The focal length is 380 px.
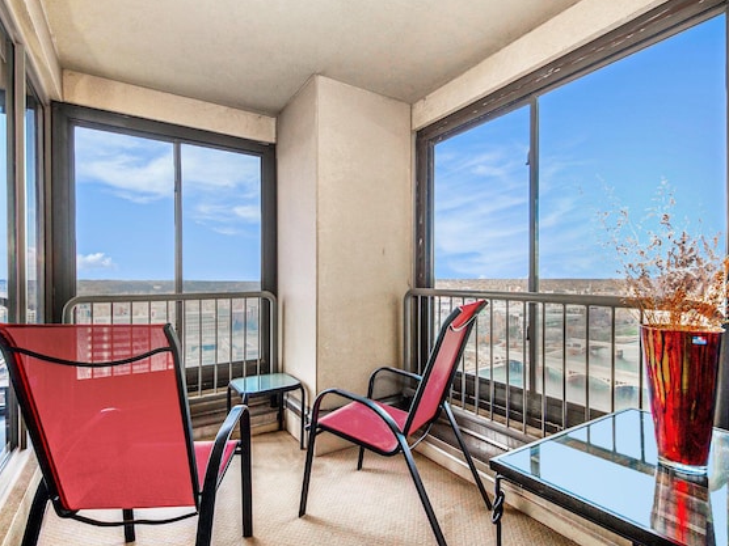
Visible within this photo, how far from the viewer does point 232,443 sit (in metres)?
1.51

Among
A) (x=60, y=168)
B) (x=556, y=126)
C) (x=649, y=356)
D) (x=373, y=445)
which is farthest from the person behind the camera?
(x=60, y=168)

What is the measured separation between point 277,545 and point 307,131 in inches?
92.2

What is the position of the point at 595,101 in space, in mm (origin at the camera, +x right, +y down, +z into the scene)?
(1147, -853, 1890)

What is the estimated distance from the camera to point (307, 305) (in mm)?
2616

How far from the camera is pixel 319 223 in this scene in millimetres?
2500

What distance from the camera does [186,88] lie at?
2652 mm

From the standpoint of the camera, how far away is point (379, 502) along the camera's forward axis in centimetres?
190

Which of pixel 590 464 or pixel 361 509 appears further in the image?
pixel 361 509

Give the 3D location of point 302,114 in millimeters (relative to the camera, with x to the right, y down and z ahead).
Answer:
(-440, -1121, 2683)

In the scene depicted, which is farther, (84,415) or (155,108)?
(155,108)

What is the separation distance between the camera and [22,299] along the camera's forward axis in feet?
5.91

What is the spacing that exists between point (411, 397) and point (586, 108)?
2.10 meters

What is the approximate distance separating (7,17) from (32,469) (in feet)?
6.32

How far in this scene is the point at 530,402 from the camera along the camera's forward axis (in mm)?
2095

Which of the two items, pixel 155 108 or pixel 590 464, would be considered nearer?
pixel 590 464

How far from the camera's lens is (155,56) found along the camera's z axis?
7.46ft

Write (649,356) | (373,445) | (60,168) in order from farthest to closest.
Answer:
(60,168)
(373,445)
(649,356)

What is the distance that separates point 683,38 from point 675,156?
481 millimetres

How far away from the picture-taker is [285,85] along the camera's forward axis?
2.64 metres

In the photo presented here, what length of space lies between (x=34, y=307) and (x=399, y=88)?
8.60 ft

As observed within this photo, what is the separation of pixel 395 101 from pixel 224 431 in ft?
8.13

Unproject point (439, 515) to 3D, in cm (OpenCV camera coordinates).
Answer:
(35, 113, 178)
